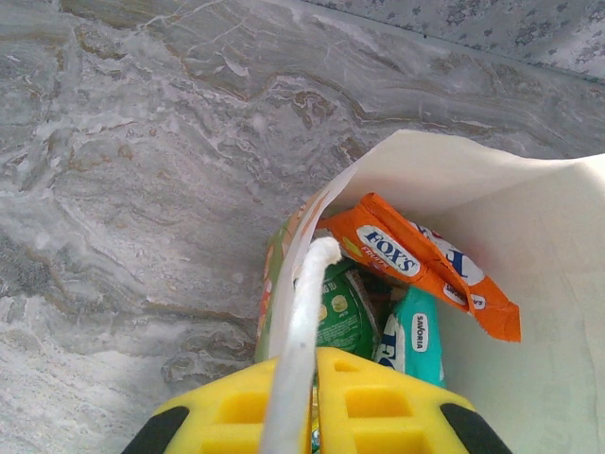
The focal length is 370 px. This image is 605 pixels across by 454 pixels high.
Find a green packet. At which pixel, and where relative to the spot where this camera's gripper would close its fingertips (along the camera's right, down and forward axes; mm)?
[342, 312], offset (23, 22, 157)

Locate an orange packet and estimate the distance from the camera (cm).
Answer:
(416, 270), 21.6 cm

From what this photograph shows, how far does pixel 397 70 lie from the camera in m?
0.483

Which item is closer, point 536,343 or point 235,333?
point 536,343

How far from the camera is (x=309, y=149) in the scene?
0.422 m

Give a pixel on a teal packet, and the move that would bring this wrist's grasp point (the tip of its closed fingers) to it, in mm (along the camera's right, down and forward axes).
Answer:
[414, 336], offset (67, 34, 141)

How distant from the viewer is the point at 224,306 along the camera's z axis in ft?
1.178

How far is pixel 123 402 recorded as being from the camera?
0.319 m

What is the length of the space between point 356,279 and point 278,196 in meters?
0.159

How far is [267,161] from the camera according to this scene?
0.404m

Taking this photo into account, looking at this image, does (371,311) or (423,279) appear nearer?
(423,279)

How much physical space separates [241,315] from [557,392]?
0.843 feet

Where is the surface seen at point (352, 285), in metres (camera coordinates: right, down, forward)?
(0.033, 0.043, 0.275)

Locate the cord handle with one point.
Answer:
[301, 312]

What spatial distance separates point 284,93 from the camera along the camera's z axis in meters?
0.429

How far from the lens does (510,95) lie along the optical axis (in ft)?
1.741

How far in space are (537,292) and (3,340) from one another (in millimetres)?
408

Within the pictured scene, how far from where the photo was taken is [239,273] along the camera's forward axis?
14.57 inches

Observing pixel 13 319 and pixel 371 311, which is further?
pixel 13 319

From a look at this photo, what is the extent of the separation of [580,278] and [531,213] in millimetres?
44

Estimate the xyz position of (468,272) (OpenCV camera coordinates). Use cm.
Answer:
(10.6, 3.0, 24.4)
